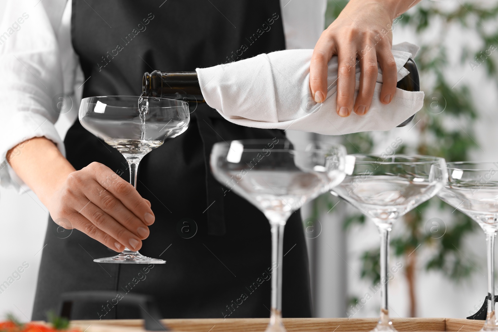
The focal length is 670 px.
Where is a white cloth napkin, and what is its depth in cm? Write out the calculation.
Location: (292, 94)
Endpoints: (200, 88), (422, 102)
Span in pixels = √((422 - 200)² + (102 - 88)²) = 222 px
Real span ≈ 21.3 cm
Depth = focal length × real span / span in pixels = 670 × 21.3 / 222 = 64.3 cm
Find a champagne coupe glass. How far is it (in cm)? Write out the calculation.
Location: (133, 136)
Endpoints: (130, 261), (135, 97)
Span in pixels = √((135 - 130)² + (261 - 97)²) = 164 px
Real span ≈ 17.1 cm
Depth = focal length × real span / span in pixels = 670 × 17.1 / 164 = 69.9 cm
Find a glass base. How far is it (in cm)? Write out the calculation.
Location: (130, 258)
Endpoints: (93, 259), (165, 261)
Span in pixels = √((165 - 93)² + (261 - 259)²) = 72 px
Real span ≈ 7.5 cm
Depth = focal length × real span / span in pixels = 670 × 7.5 / 72 = 69.8 cm
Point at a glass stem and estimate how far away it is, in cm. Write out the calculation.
Location: (133, 182)
Endpoints: (129, 253), (133, 156)
Span in pixels = √((133 - 129)² + (253 - 156)²) = 97 px
Real span ≈ 10.8 cm
Depth = focal length × real span / span in pixels = 670 × 10.8 / 97 = 74.6 cm
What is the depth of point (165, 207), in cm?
88.9
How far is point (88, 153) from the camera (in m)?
0.920
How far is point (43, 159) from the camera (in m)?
0.835
